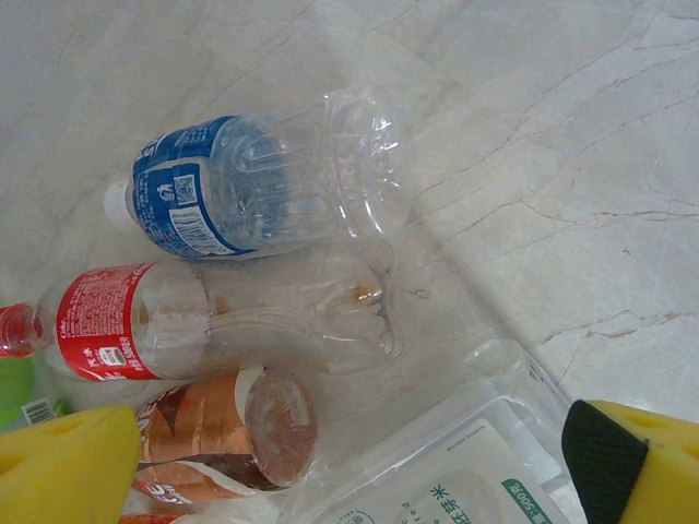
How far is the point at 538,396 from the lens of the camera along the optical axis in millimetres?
164

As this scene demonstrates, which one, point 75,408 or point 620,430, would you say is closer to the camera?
point 620,430

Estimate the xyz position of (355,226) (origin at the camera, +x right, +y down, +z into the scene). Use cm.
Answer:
(0.4, -1.4, 16.4)

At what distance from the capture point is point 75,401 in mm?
287

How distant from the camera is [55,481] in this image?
0.068 m

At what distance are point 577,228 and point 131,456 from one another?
195 mm

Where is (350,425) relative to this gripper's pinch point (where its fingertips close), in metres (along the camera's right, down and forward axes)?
(0.002, 0.053, 0.141)

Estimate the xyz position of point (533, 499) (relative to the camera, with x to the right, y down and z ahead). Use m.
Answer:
(0.072, 0.089, 0.161)

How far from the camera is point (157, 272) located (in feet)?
0.690

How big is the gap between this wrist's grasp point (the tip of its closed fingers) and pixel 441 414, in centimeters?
9.0

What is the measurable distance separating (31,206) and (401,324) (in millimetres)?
261

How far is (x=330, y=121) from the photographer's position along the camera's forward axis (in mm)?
156

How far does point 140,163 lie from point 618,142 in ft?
0.714

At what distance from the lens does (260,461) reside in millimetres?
183

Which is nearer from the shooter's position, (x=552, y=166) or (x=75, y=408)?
(x=552, y=166)

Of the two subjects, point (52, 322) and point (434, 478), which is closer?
point (434, 478)

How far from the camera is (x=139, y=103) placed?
26.0 cm

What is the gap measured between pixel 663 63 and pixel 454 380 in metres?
0.170

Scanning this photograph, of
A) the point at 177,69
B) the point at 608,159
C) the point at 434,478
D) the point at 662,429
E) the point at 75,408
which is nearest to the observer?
the point at 662,429

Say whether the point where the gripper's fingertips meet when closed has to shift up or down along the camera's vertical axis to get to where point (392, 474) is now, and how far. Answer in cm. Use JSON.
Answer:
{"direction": "down", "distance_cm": 5.1}

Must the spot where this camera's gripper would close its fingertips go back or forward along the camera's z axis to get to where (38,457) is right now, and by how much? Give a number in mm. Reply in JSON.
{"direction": "back", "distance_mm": 25}

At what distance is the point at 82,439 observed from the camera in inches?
2.94

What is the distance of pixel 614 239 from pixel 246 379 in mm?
181

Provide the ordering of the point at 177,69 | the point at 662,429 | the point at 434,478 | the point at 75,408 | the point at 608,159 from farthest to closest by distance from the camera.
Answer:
the point at 75,408, the point at 177,69, the point at 608,159, the point at 434,478, the point at 662,429

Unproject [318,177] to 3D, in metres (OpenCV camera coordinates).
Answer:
(-0.010, -0.032, 0.158)

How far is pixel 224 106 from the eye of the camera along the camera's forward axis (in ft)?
0.800
